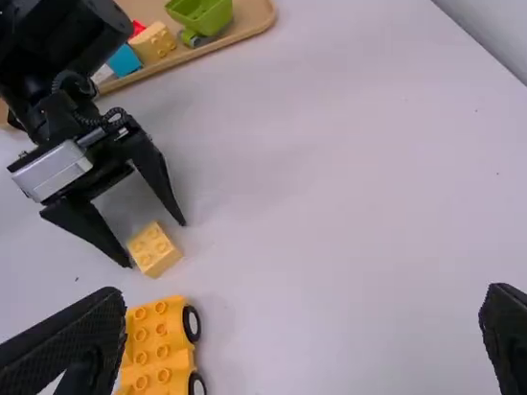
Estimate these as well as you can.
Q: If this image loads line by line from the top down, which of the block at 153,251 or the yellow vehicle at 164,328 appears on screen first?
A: The block
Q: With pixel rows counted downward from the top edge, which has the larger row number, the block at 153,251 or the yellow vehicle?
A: The yellow vehicle
